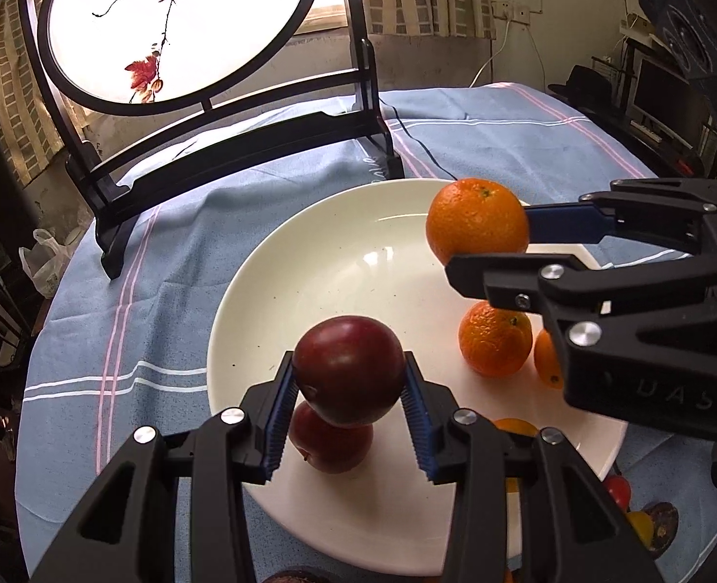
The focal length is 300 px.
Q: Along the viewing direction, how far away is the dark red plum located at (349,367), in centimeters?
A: It's 9.0 cm away.
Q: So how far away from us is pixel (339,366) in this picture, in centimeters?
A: I'd estimate 9.0 cm.
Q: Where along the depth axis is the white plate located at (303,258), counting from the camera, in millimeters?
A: 211 mm, roughly.
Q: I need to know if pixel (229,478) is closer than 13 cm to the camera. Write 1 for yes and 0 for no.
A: 1
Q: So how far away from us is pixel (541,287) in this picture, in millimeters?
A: It's roughly 71 mm from the lens.
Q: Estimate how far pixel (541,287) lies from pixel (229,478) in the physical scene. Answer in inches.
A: Roughly 3.6 in.
